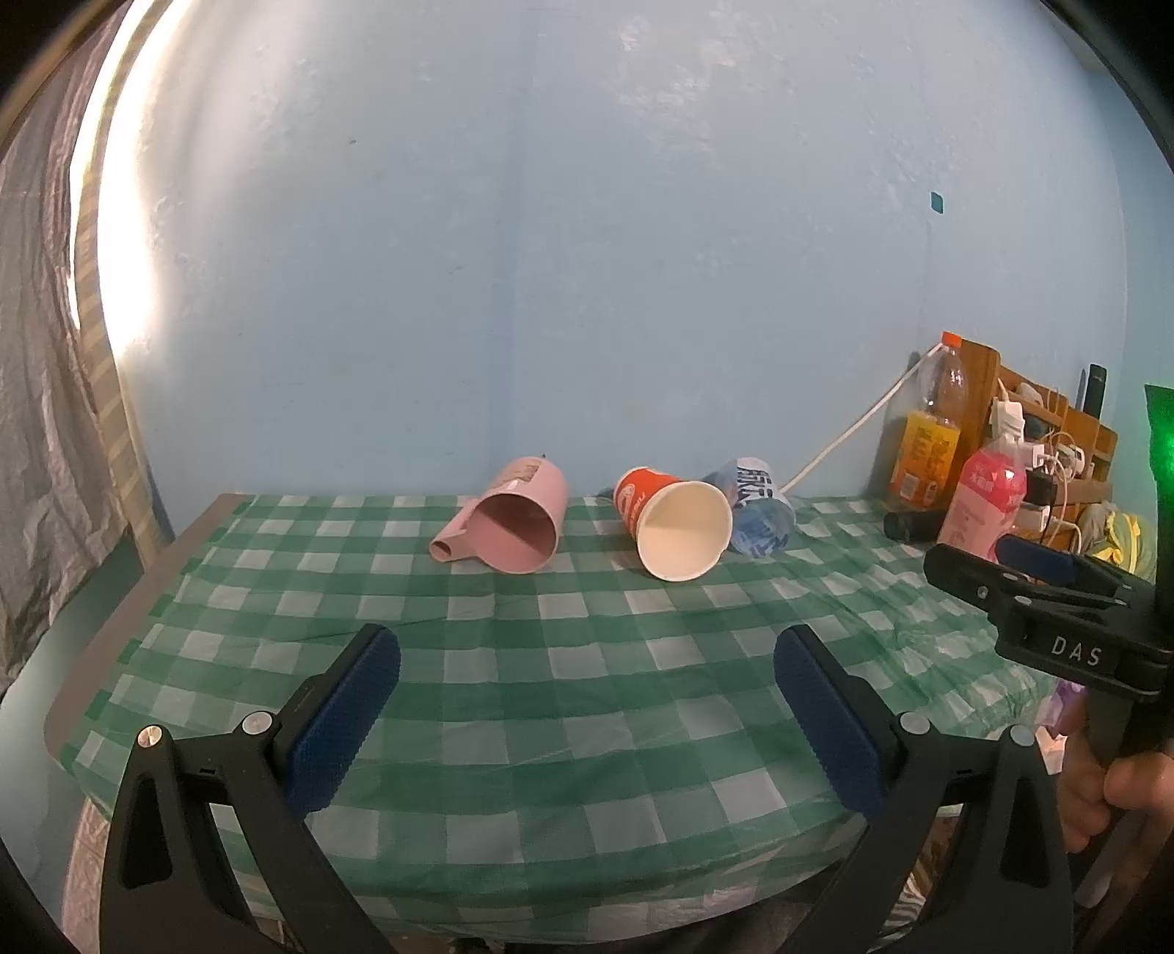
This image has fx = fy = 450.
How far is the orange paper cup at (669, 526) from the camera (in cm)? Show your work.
True size ≈ 8.6 cm
Endpoints: (657, 576), (681, 479)
Apparent size = sqrt((681 - 657)^2 + (576 - 479)^2) = 100 px
Depth = focal length * true size / apparent size = 450 * 8.6 / 100 = 38.7 cm
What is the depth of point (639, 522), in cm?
36.0
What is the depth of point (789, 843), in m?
0.163
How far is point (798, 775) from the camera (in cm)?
20.3
